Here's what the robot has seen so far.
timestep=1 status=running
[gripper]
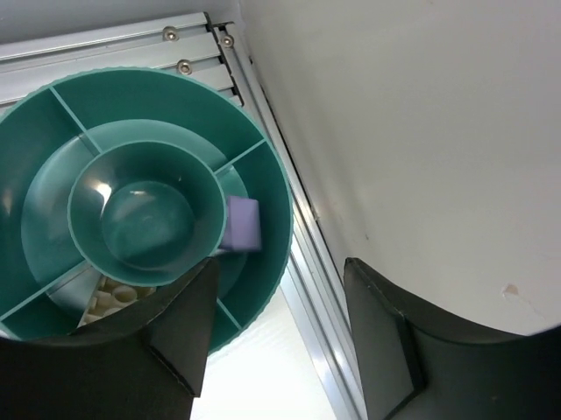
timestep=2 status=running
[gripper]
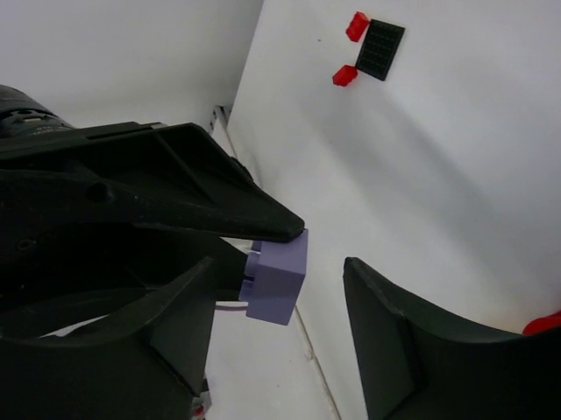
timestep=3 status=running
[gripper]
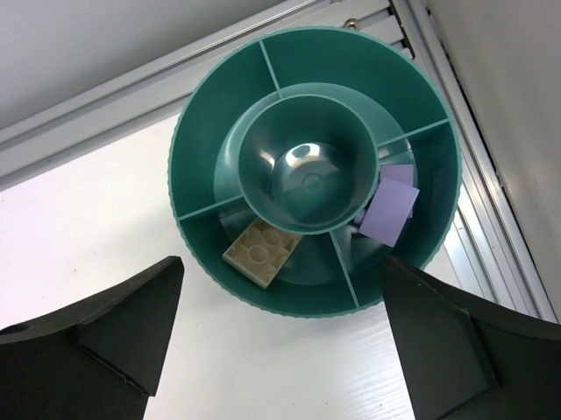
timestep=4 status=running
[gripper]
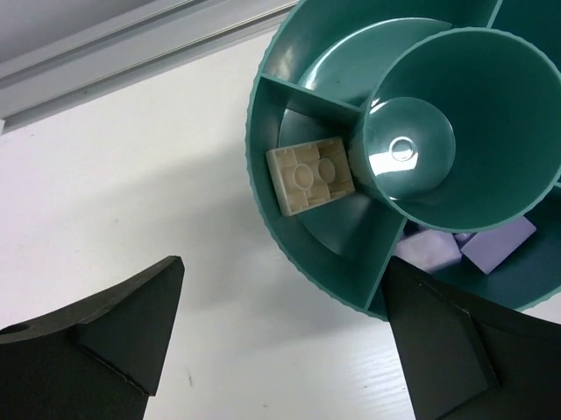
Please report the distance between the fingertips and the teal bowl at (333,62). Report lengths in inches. 4.0
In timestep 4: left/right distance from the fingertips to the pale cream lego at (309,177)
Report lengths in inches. right 0.5
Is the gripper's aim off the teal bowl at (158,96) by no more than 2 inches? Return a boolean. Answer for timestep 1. false
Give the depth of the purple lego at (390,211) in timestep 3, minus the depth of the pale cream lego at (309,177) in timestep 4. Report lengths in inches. 1.1
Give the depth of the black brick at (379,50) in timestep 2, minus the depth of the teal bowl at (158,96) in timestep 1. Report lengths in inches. 5.6
